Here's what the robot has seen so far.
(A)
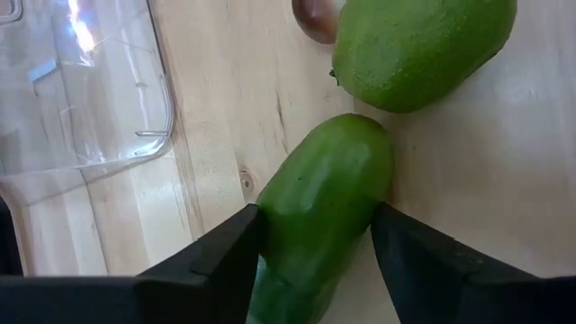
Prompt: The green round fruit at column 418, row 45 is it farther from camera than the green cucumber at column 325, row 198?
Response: No

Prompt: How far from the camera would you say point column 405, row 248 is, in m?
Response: Around 0.078 m

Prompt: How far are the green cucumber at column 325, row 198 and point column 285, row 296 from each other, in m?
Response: Around 0.038 m

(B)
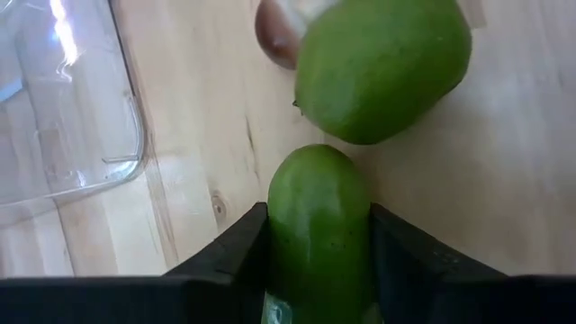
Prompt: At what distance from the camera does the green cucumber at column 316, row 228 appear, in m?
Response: Around 0.088 m

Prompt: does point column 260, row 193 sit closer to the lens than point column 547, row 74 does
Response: No

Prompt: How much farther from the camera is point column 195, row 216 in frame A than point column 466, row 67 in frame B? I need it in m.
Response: 0.093 m

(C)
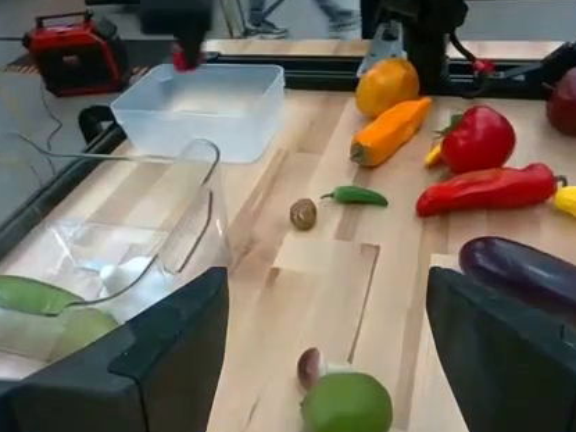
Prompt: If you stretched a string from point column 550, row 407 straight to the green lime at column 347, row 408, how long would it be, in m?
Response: Around 0.210 m

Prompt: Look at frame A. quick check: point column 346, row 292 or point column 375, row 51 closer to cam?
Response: Point column 375, row 51

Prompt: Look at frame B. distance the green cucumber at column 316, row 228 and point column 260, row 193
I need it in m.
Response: Around 0.055 m

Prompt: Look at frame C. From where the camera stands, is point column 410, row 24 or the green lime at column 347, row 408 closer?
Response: The green lime at column 347, row 408

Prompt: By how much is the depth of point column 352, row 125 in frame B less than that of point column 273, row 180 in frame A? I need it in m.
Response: 0.023 m

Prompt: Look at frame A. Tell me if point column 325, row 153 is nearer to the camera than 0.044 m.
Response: No

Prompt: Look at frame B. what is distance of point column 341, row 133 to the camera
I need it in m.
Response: Around 0.090 m

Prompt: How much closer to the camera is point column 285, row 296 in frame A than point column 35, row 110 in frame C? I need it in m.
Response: 2.565 m

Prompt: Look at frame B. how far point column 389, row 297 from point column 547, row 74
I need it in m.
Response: Around 0.085 m

